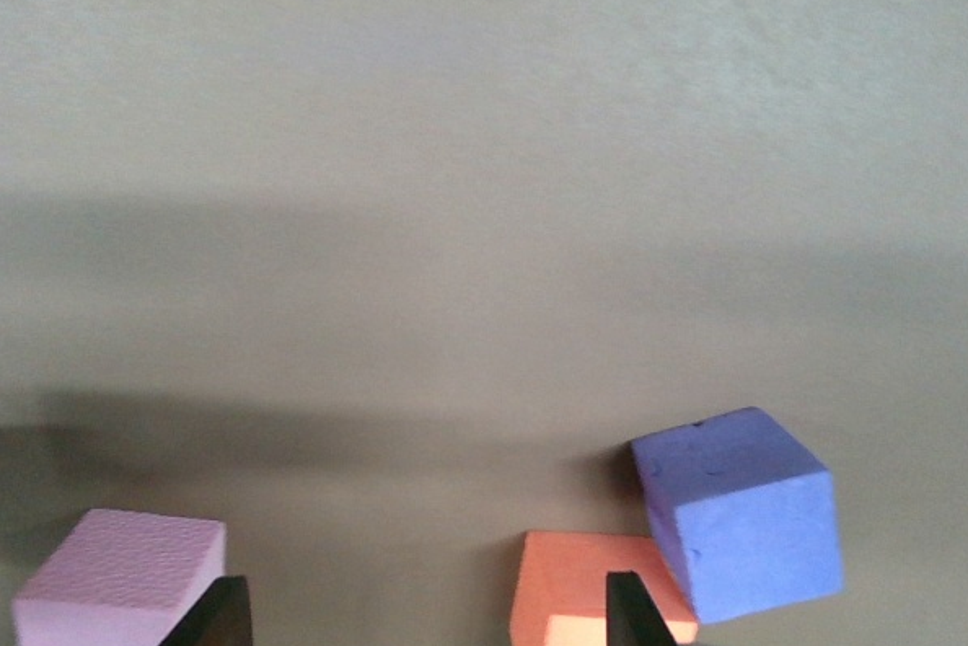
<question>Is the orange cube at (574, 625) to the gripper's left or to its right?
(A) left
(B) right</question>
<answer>B</answer>
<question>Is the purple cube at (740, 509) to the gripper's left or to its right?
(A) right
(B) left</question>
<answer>A</answer>
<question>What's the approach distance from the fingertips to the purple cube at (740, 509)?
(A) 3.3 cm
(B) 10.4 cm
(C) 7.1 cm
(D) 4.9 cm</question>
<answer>C</answer>
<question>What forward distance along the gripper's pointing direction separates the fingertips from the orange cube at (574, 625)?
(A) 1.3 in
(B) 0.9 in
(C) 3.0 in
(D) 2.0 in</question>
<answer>C</answer>
